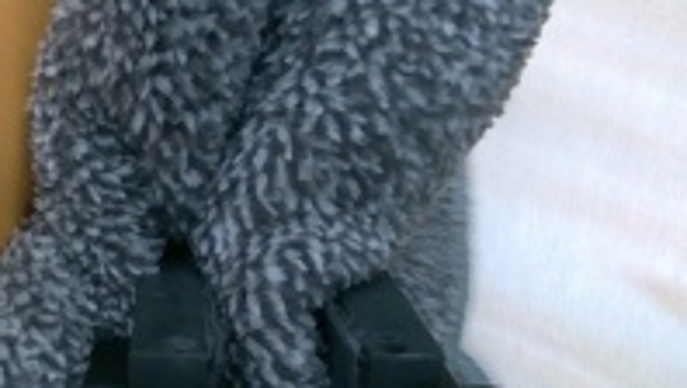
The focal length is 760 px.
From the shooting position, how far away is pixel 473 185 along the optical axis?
175mm

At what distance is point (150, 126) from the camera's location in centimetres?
8.4

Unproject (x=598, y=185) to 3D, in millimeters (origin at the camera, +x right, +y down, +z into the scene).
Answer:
(55, -1, 183)

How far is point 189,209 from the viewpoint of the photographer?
8.7 centimetres

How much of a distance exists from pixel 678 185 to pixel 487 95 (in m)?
0.117

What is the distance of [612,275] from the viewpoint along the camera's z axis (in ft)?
0.576

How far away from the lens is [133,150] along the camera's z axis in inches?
3.40

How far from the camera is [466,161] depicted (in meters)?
0.177

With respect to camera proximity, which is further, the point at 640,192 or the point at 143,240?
the point at 640,192

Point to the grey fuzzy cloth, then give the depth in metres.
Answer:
(286, 91), 0.083 metres

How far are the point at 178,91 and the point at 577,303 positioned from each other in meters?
0.116

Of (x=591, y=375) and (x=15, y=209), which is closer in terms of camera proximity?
(x=15, y=209)

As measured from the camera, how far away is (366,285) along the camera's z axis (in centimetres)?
8.7

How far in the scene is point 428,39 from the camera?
0.270 feet

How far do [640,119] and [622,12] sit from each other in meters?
0.029

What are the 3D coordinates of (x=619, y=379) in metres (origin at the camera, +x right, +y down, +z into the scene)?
(0.055, 0.038, 0.167)

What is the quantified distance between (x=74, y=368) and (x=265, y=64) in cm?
4.2
